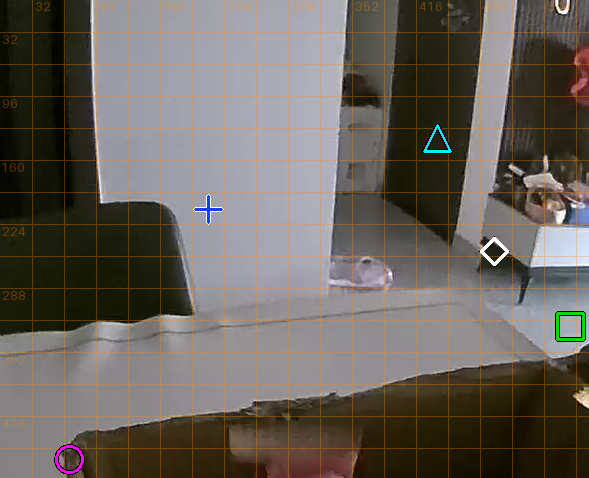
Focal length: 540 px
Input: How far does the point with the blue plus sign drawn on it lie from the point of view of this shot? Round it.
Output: It's about 136 centimeters away.
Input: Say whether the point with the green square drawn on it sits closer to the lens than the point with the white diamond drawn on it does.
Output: yep
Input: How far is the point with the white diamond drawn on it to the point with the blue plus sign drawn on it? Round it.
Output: Approximately 165 centimeters.
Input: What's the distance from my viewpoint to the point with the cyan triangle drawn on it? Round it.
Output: Approximately 302 centimeters.
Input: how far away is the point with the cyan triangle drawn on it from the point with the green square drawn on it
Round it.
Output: My estimate is 135 centimeters.
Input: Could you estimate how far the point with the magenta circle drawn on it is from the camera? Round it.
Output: I'd estimate 17 centimeters.
